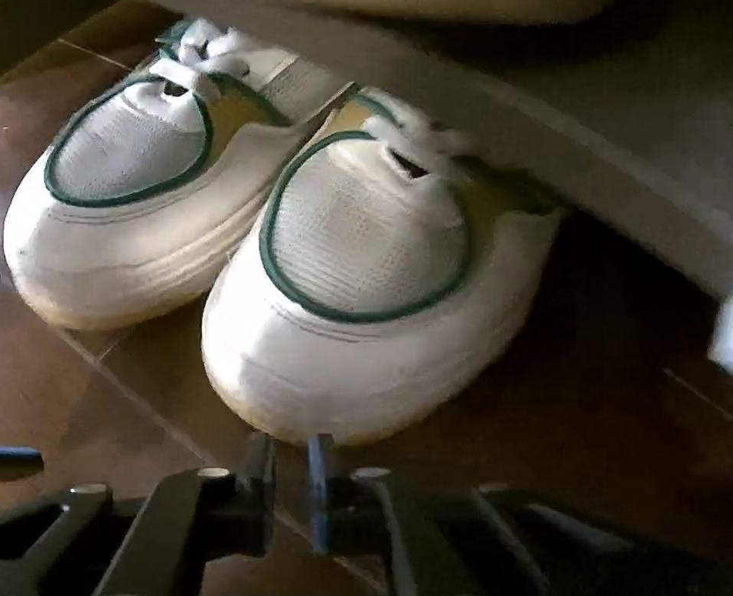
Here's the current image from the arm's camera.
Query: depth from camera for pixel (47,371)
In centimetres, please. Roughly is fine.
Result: 18
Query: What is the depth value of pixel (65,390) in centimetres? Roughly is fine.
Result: 18
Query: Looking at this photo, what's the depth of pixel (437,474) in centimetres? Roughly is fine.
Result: 18
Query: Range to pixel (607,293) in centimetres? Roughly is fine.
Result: 22
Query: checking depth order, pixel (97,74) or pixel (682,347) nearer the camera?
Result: pixel (682,347)
